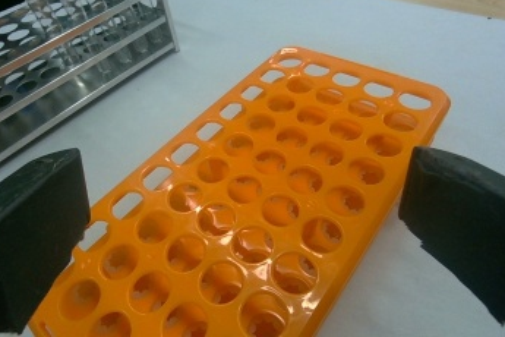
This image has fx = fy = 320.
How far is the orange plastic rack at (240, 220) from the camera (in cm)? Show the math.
True span ≈ 12.1 cm
Edge pixels: (149, 159), (347, 279)
Apparent span = √((347 - 149)² + (279 - 159)²) = 232 px
Depth = focal length × true span / apparent span = 320 × 12.1 / 232 = 16.7 cm
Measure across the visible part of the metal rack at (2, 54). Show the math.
True span ≈ 11.1 cm
Edge pixels: (4, 16), (69, 115)
Apparent span = √((69 - 4)² + (115 - 16)²) = 118 px
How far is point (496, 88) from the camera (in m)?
0.256
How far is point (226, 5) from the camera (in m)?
0.417
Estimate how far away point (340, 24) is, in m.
0.352
